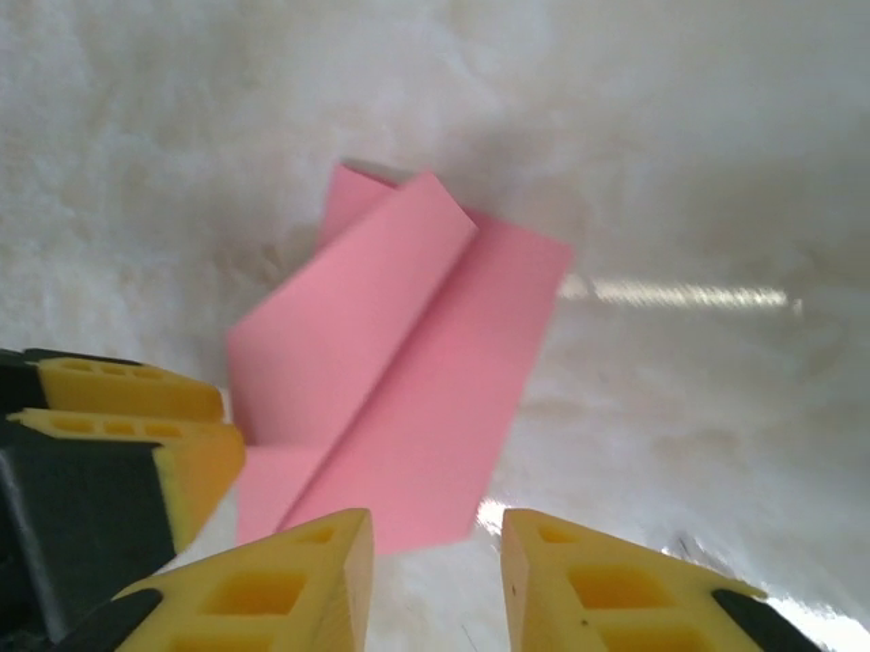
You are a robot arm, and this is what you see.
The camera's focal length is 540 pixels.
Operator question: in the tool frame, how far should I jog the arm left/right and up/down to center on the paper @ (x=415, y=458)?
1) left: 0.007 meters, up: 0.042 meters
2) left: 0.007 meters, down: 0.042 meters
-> 2
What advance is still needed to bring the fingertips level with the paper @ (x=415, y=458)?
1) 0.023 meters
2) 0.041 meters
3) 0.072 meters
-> 3
